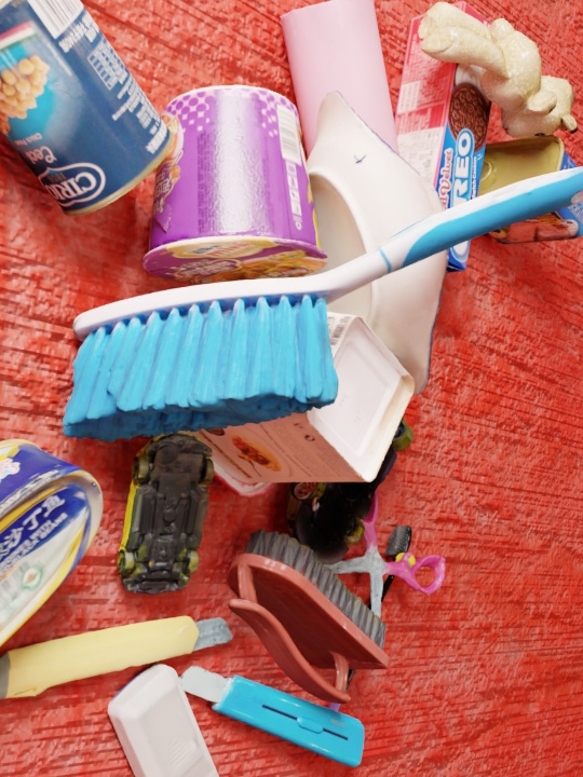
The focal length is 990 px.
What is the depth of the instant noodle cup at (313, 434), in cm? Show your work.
Opposite edges: (242, 494), (395, 356)
Physical size across the line of sight ≈ 12.9 cm
Size in the image = √((395 − 242)² + (494 − 356)²) = 206 px
Distance = focal length × physical size ÷ size in the image = 990 × 12.9 ÷ 206 = 62.0 cm
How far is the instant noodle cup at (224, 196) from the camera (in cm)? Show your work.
Opposite edges: (234, 85), (234, 279)
Physical size across the line of sight ≈ 11.8 cm
Size in the image = 279 − 85 = 194 px
Distance = focal length × physical size ÷ size in the image = 990 × 11.8 ÷ 194 = 60.2 cm
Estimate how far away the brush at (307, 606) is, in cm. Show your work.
Opposite edges: (251, 535), (384, 668)
Physical size across the line of sight ≈ 13.0 cm
Size in the image = √((384 − 251)² + (668 − 535)²) = 188 px
Distance = focal length × physical size ÷ size in the image = 990 × 13.0 ÷ 188 = 68.5 cm
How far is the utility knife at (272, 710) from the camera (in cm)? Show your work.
Opposite edges: (181, 677), (363, 746)
Physical size across the line of sight ≈ 13.6 cm
Size in the image = √((363 − 181)² + (746 − 677)²) = 195 px
Distance = focal length × physical size ÷ size in the image = 990 × 13.6 ÷ 195 = 69.0 cm
